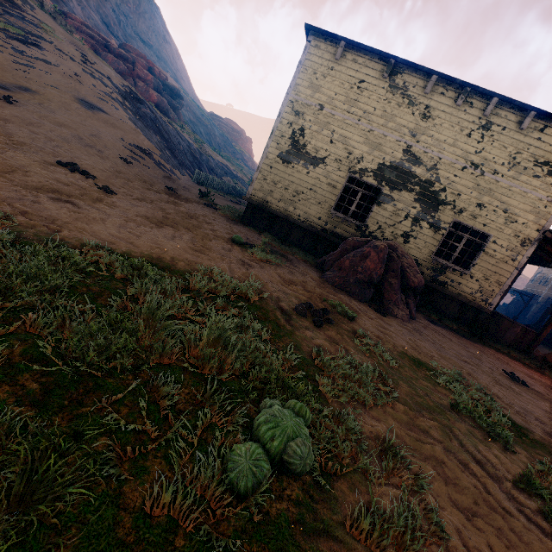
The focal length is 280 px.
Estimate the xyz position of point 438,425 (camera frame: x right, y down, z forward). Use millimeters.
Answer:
(1740, 1601, 2953)

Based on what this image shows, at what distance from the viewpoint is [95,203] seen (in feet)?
16.9

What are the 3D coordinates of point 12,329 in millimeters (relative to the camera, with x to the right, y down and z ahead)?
(-1646, 331, 1724)

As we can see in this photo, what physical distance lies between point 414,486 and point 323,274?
20.5 feet

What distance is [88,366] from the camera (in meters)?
1.72

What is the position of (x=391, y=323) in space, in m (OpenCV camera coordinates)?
(2.63, 1.09, 6.30)

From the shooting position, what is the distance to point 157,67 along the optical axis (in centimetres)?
3416

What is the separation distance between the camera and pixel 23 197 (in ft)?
12.7

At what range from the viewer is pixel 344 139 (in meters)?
10.0

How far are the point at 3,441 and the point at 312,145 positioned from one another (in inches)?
433

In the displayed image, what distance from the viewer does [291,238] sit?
36.6 ft

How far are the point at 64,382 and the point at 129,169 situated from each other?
1070cm

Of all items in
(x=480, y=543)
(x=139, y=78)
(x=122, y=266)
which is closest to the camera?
(x=480, y=543)

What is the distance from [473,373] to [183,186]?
1356 cm

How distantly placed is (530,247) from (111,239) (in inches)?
481

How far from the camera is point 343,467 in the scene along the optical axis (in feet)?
6.19

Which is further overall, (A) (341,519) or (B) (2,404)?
(A) (341,519)

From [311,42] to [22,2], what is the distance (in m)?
19.9

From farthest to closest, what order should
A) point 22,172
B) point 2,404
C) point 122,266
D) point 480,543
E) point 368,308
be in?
point 368,308, point 22,172, point 122,266, point 480,543, point 2,404

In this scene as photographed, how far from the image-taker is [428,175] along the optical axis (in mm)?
9648

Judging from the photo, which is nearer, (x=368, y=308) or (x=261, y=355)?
(x=261, y=355)

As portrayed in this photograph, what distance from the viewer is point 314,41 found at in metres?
9.70
